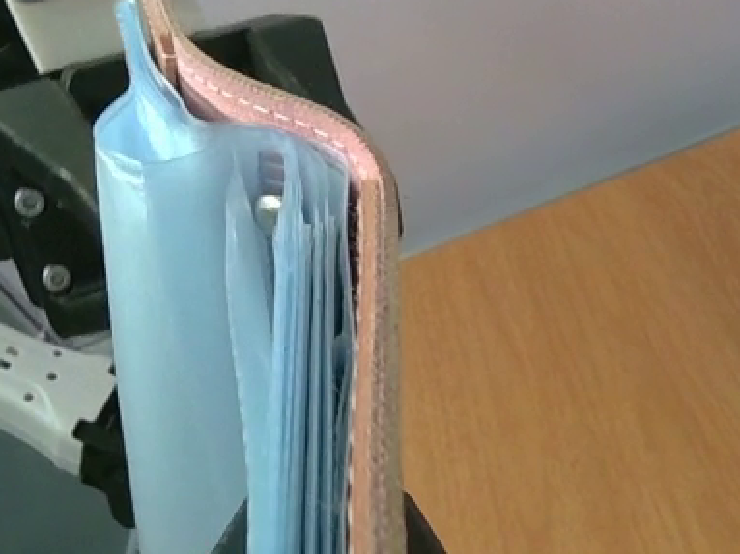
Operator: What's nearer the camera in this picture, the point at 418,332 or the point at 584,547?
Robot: point at 584,547
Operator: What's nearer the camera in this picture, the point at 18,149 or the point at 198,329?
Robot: point at 198,329
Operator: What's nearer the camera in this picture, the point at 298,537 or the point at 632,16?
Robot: point at 298,537
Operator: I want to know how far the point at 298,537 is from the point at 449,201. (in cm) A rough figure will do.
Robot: 70
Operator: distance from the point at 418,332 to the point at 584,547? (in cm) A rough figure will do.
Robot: 23
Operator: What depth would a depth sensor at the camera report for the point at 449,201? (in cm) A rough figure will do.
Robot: 75
